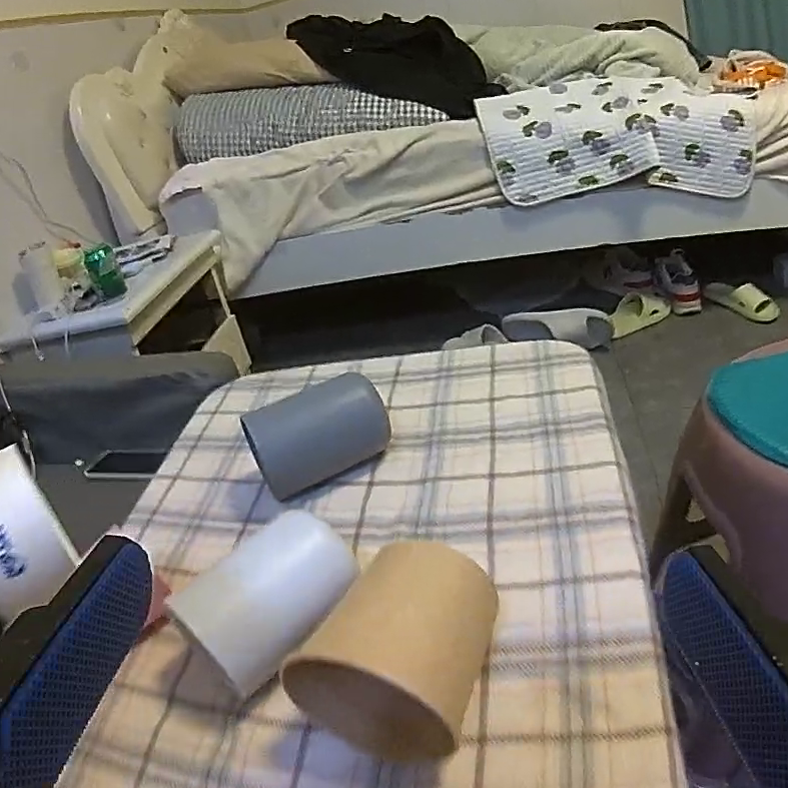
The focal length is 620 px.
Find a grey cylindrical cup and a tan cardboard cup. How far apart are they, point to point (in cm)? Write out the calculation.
Grey cylindrical cup: pixel (316, 435), depth ≈ 44.5 cm
Tan cardboard cup: pixel (397, 655), depth ≈ 23.5 cm
Offset across the image ≈ 9.3 cm
Depth offset = 44.5 − 23.5 = 21.0 cm
Straight-line distance = √(offset across the image² + depth offset²) = √(9.3² + 21.0²) = 23.0 cm
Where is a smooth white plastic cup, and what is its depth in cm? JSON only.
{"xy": [266, 615], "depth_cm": 29.8}
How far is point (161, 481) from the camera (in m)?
0.515
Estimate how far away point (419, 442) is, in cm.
49.6
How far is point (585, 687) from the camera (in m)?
0.278
